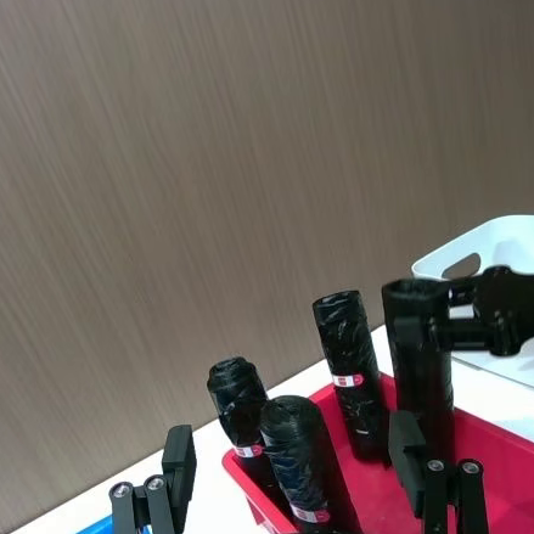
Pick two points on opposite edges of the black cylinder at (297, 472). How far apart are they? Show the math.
Physical size: about 4.0 cm
Opposite edges: (277, 480), (335, 459)
Size in the image = sqrt((335 - 277)^2 + (480 - 459)^2) = 62 px
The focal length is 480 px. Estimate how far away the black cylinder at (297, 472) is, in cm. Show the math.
Depth = focal length * physical size / size in the image = 480 * 4.0 / 62 = 31.0 cm
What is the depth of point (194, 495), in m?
0.499
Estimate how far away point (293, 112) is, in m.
0.587
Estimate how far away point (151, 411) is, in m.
0.576
